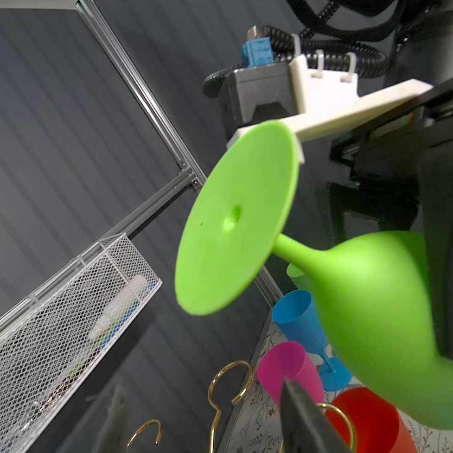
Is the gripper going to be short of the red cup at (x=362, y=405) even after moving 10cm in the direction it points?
Yes.
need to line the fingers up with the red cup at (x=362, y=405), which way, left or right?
Right.
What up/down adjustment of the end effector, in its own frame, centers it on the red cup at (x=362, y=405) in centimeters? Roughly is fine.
Down by 26cm.
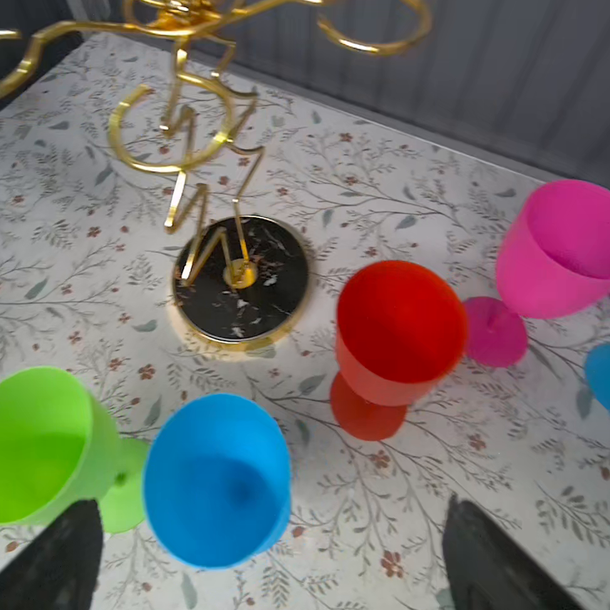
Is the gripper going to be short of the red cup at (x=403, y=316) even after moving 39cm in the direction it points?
No.
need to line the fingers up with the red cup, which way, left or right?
Right.
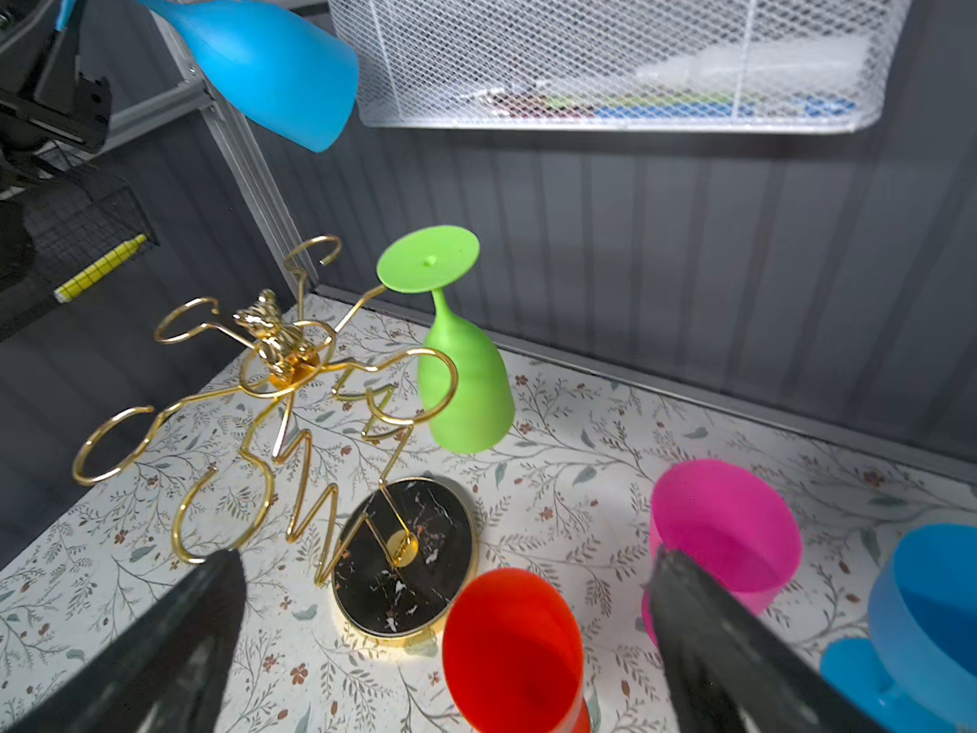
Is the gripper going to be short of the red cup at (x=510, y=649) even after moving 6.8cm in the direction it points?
Yes.
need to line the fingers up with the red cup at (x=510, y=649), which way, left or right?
Right.
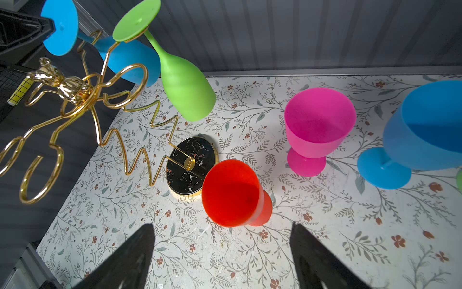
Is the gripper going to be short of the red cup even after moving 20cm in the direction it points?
No.
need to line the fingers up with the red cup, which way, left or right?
Right.
